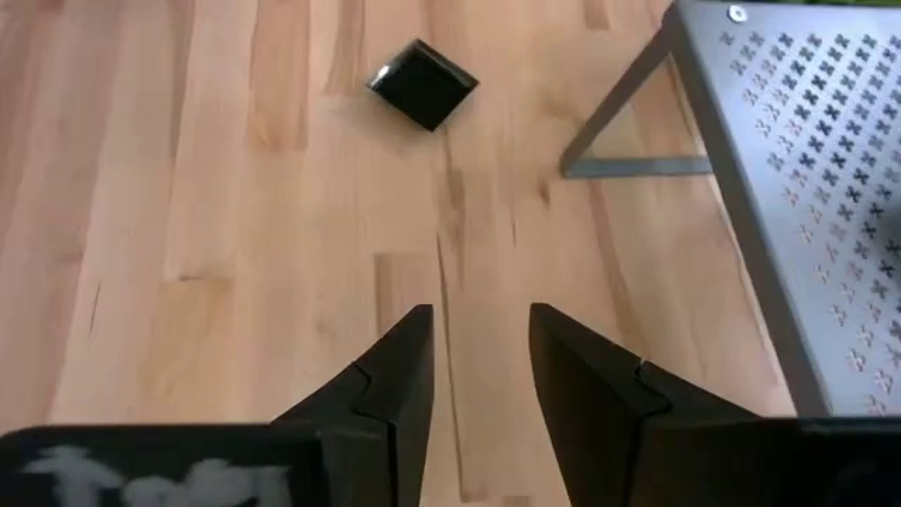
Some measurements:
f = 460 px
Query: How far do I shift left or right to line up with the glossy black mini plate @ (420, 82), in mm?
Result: left by 32 mm
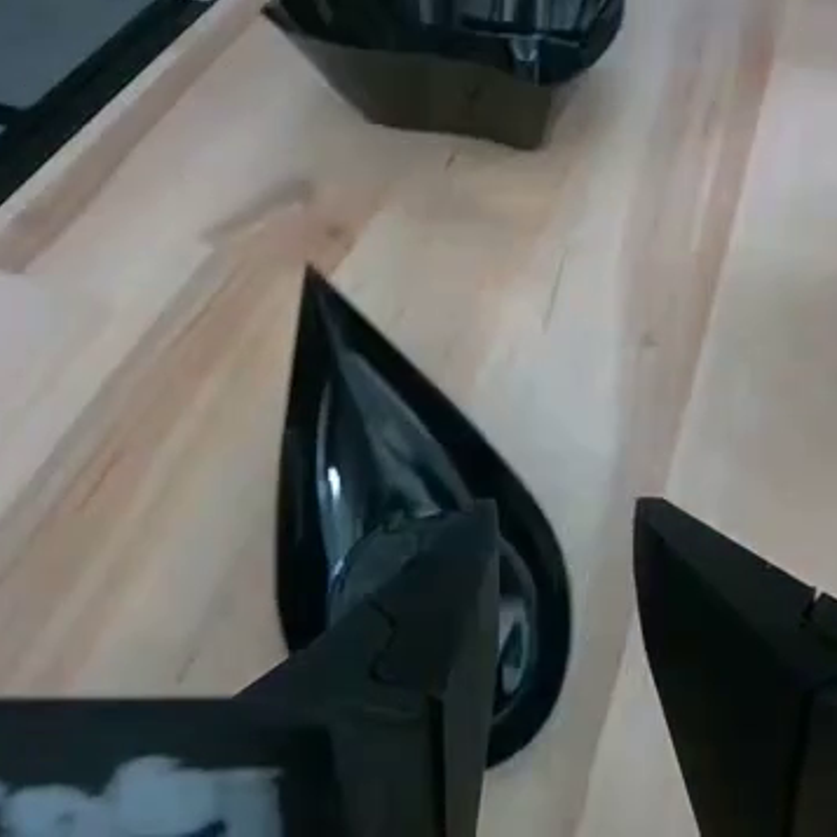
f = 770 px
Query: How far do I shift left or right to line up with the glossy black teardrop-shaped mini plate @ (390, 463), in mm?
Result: left by 32 mm
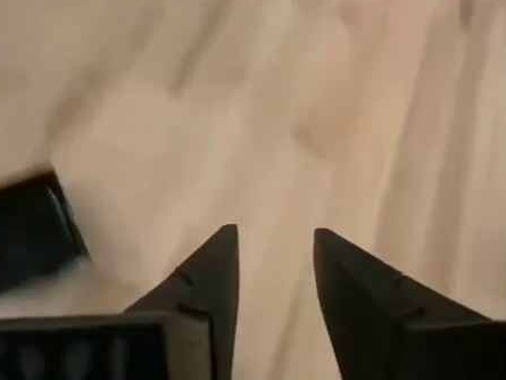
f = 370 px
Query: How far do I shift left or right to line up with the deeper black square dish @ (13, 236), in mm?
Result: left by 156 mm
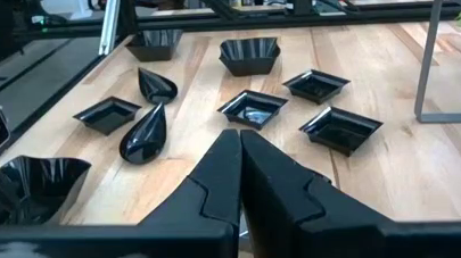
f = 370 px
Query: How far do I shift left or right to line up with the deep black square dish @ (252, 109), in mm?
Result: right by 38 mm
